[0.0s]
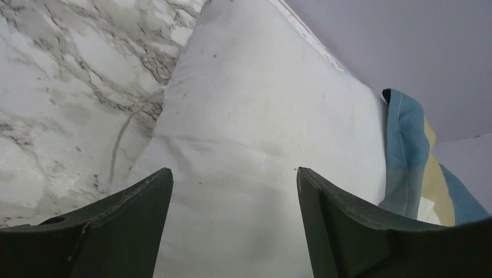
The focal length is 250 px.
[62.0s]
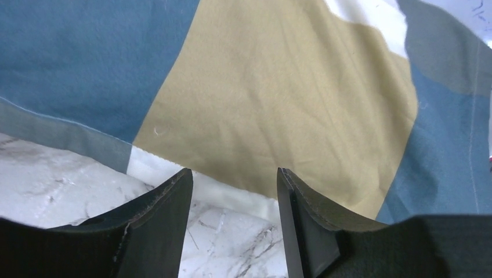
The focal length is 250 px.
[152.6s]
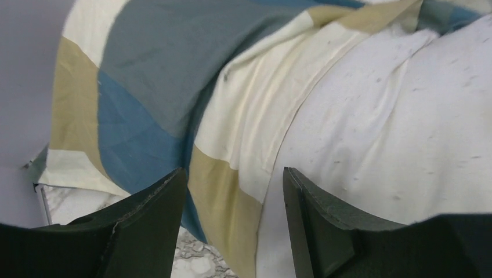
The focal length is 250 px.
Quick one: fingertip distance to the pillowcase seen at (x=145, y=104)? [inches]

5.2 inches from the fingertips.

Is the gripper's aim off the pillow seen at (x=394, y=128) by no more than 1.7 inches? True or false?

False.

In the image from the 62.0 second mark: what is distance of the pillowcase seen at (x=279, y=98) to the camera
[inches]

Maybe 7.1 inches.

